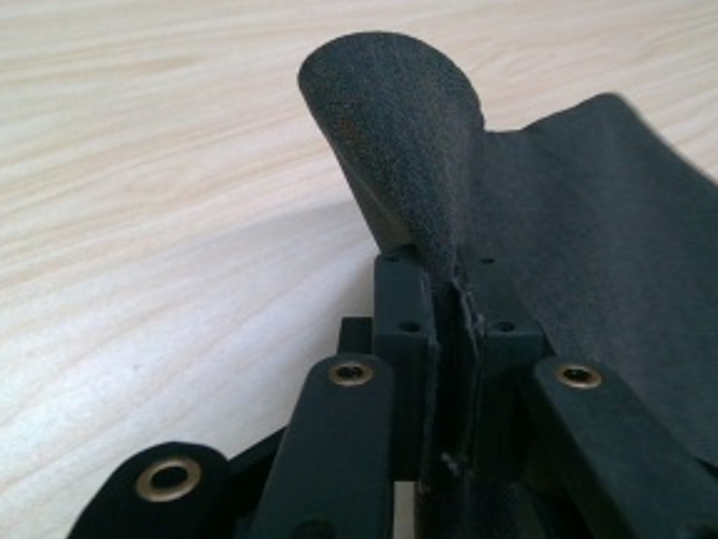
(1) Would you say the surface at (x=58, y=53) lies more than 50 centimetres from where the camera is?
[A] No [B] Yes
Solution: A
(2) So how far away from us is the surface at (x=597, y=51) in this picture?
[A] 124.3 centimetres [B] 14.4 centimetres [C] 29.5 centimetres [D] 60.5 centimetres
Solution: C
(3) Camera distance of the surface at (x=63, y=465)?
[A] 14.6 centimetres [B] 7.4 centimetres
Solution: A
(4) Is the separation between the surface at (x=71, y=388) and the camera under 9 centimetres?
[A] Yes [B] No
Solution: B
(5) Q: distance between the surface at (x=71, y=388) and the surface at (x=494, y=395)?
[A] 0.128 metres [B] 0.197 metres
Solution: A
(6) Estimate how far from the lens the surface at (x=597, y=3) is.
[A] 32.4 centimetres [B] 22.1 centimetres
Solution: A
